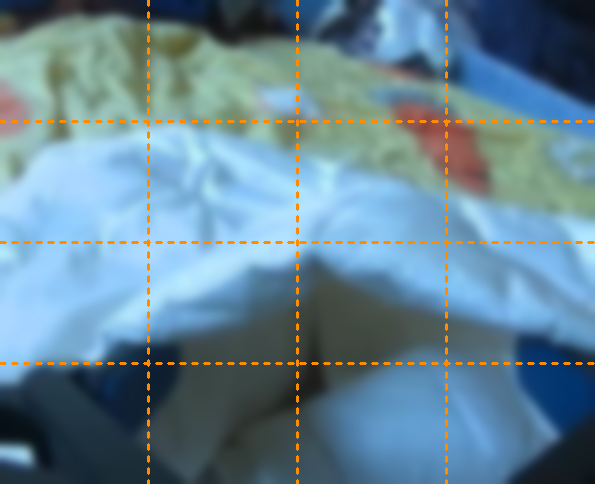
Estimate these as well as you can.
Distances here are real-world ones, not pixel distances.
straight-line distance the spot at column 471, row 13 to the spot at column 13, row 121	133.6 cm
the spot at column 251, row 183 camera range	28.8 cm
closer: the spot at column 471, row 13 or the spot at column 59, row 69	the spot at column 59, row 69
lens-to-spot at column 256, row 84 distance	47.5 cm
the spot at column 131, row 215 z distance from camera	23.4 cm
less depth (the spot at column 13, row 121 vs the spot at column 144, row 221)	the spot at column 144, row 221
